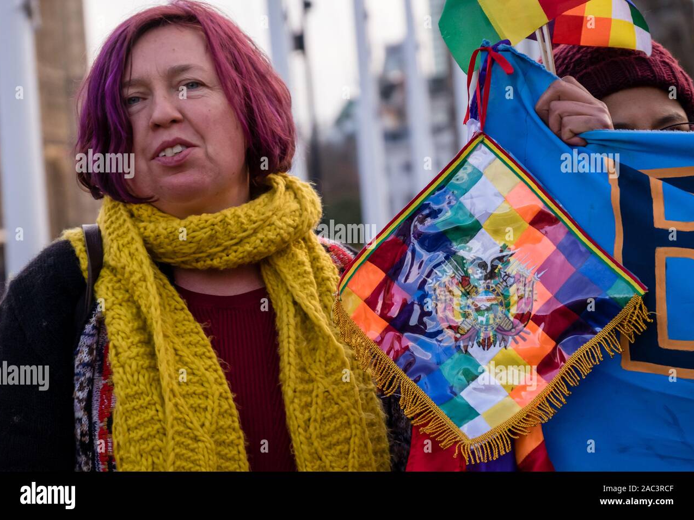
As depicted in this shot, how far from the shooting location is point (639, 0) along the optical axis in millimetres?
14713

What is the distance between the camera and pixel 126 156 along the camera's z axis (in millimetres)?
2222

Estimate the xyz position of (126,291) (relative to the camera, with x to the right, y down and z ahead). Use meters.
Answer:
(-0.60, 0.09, 2.15)

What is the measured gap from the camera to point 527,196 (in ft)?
6.65

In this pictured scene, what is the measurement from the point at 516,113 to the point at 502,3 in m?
0.31

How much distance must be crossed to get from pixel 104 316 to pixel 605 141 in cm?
139

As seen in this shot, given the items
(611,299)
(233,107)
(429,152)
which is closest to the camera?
(611,299)

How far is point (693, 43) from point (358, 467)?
1236 centimetres

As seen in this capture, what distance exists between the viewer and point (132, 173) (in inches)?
88.3

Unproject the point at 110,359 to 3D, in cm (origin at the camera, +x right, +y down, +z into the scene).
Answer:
(-61, 26, 205)

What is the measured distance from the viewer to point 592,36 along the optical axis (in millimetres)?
2180

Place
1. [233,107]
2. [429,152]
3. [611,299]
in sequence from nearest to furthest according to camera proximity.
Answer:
[611,299] < [233,107] < [429,152]

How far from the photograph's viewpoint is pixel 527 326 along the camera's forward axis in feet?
6.45

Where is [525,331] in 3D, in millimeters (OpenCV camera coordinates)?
(441, 177, 1965)

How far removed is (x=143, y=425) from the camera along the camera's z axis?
202 centimetres

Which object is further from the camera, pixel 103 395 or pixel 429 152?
pixel 429 152

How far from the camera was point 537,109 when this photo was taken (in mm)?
2164

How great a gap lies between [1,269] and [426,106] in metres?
10.7

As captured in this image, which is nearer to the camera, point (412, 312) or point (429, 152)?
point (412, 312)

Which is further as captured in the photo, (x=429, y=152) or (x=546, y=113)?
(x=429, y=152)

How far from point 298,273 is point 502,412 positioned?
0.72 meters
